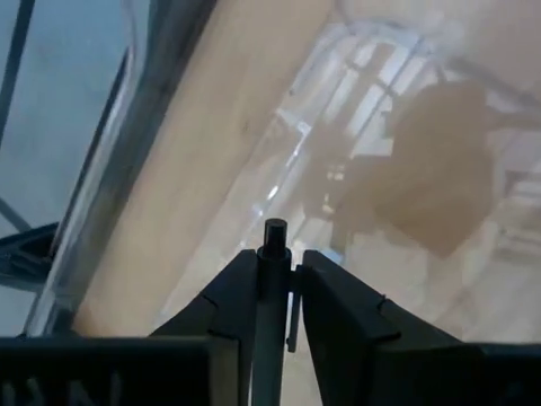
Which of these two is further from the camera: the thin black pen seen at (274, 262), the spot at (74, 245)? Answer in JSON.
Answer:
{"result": "spot at (74, 245)"}
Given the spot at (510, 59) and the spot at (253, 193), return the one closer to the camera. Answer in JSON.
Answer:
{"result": "spot at (510, 59)"}
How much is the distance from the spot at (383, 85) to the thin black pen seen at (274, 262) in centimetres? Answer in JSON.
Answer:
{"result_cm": 9.2}
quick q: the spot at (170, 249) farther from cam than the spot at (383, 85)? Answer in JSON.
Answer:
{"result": true}
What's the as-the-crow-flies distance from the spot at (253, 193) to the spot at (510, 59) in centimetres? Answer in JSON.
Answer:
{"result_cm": 11.3}
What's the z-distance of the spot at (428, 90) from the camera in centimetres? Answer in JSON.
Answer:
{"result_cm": 14.4}
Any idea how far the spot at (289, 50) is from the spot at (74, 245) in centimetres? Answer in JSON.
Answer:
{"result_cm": 15.9}
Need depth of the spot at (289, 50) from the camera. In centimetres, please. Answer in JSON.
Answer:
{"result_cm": 16.0}
